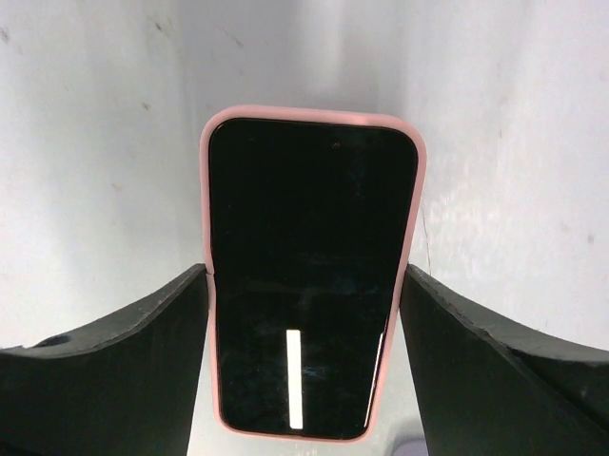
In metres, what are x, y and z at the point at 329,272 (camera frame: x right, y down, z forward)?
(0.008, 0.016, 0.140)

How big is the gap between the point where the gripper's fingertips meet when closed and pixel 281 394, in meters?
0.06

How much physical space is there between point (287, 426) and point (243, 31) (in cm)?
16.7

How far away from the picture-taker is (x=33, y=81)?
0.495ft

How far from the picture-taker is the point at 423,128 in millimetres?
145

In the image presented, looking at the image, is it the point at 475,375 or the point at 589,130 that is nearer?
the point at 475,375

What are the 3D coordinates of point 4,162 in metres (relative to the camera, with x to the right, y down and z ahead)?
(-0.135, -0.030, 0.164)

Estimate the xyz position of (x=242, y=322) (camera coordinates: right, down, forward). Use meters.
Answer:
(-0.027, 0.037, 0.148)

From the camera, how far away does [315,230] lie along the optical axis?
0.13 meters

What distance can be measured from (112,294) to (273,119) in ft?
0.41

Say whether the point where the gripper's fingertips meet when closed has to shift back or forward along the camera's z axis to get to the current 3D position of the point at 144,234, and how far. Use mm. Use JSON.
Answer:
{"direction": "forward", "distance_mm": 20}

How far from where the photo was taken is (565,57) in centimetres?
13.4

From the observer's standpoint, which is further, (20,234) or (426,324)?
(20,234)

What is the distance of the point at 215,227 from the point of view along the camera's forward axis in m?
0.14

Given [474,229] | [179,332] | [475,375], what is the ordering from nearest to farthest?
[475,375] < [179,332] < [474,229]

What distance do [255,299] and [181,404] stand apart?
4.8cm

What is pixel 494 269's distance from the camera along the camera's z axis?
162 mm

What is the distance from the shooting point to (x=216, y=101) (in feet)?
0.48

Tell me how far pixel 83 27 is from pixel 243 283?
117 millimetres

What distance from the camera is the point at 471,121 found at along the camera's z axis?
0.14 m

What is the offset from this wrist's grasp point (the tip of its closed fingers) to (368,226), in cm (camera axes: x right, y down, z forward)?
(2.3, -1.8, -1.6)

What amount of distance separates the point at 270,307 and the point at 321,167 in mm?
58

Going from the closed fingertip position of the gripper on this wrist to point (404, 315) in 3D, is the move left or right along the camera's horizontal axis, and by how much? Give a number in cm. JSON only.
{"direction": "right", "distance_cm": 3.6}

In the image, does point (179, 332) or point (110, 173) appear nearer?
point (179, 332)

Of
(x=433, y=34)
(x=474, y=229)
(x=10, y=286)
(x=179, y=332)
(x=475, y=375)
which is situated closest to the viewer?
(x=475, y=375)

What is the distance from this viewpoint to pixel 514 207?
0.15 m

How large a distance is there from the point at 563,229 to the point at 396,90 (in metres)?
0.09
